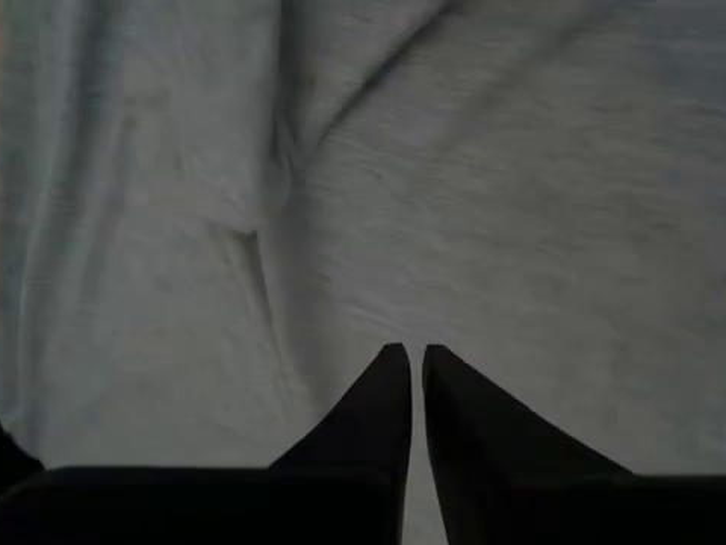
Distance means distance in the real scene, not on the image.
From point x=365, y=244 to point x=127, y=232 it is 127 mm.
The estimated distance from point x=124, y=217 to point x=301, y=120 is 111 mm.
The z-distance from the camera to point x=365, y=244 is 178 mm.
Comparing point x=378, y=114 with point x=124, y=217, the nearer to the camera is point x=378, y=114.
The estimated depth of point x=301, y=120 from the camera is 175 mm.
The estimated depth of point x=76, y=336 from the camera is 282 mm.
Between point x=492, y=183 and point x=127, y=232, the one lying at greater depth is point x=127, y=232.
